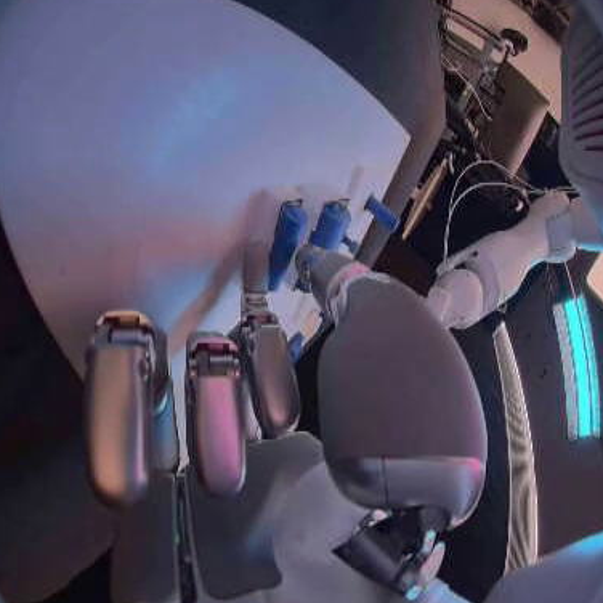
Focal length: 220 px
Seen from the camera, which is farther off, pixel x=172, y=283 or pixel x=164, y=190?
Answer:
pixel x=172, y=283
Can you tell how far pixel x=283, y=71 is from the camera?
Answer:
75 millimeters
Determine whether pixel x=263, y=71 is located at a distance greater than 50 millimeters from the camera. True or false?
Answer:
true
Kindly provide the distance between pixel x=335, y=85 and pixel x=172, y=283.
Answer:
127 millimeters
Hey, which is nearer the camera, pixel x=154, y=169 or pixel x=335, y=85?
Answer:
pixel x=154, y=169
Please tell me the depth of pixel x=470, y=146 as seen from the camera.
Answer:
516 millimeters
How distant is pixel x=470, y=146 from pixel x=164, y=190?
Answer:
847 millimeters
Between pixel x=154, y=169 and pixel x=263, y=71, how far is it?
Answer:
54 millimeters
